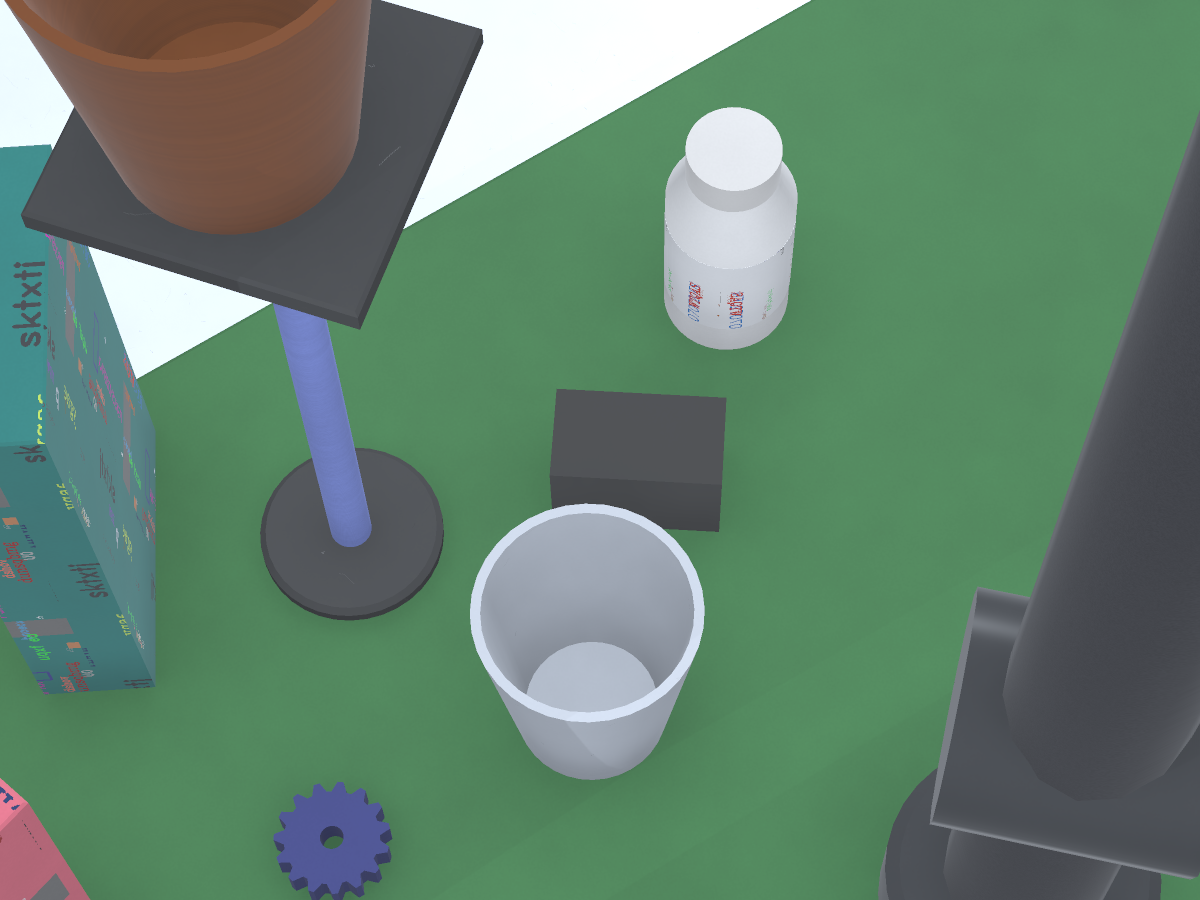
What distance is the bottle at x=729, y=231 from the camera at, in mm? 883 millimetres
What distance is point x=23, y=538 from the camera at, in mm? 788 millimetres
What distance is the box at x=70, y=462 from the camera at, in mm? 770 millimetres
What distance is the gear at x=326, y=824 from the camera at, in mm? 870 millimetres
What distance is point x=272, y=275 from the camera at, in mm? 668 millimetres
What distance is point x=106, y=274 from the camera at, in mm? 1754 millimetres
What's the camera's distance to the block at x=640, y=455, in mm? 892 millimetres
